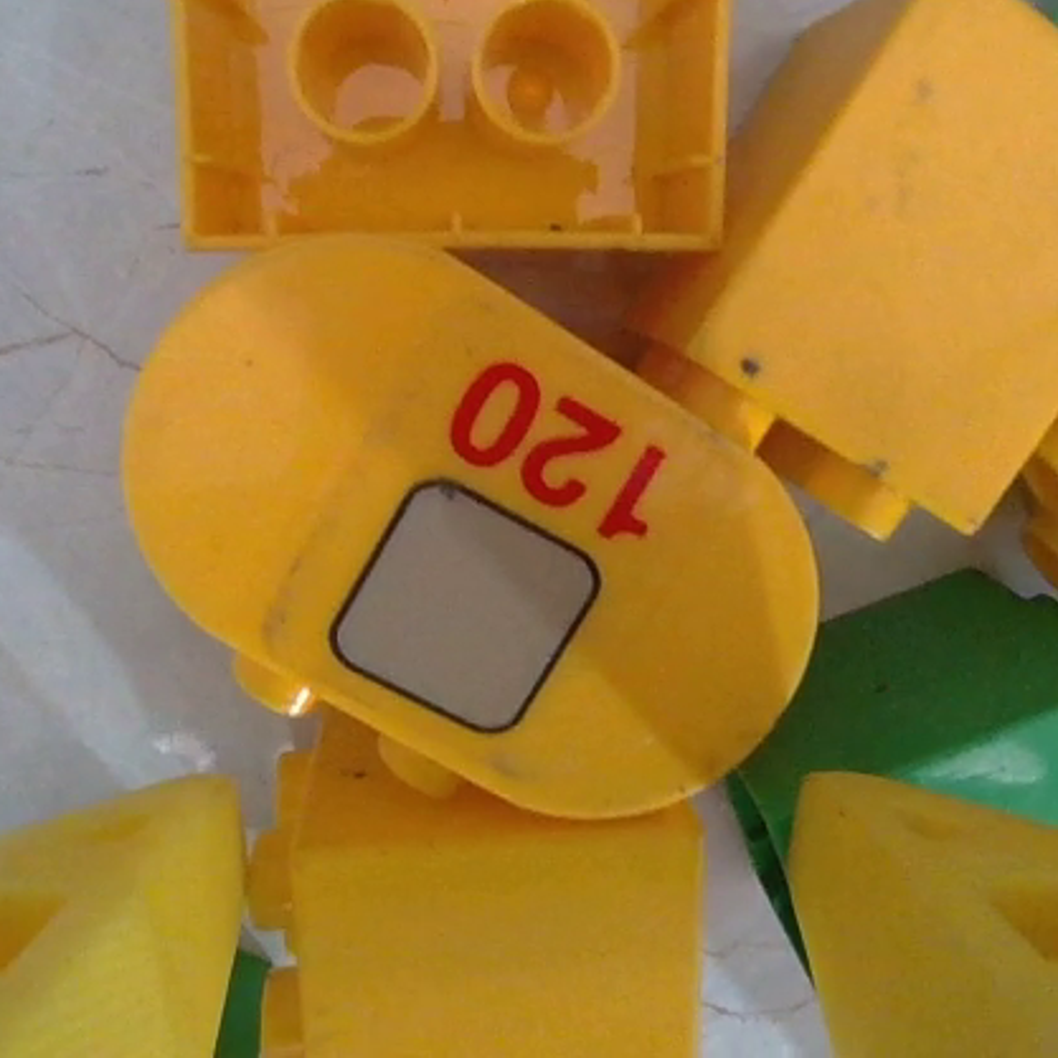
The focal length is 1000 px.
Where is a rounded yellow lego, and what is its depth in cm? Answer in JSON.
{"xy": [478, 529], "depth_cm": 8.4}
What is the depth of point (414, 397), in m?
0.081
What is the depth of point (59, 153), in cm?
10.5
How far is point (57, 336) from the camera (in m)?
0.109
